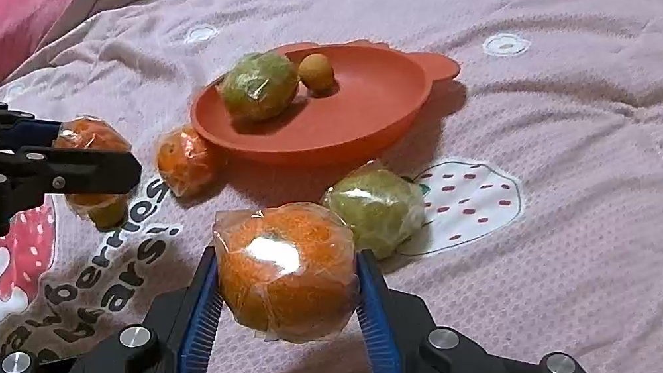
For a 2.8 centimetres opening, is the green fruit at <257, 89> narrow enough? Answer in JSON. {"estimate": false}
Give the depth of the small yellow fruit at <316, 71> relative to the camera. I need it in centimeters. Round it. Answer in JSON. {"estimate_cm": 27}
Say the depth of the orange-red plate. I need it in centimeters. Round it. Answer in JSON. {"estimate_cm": 25}
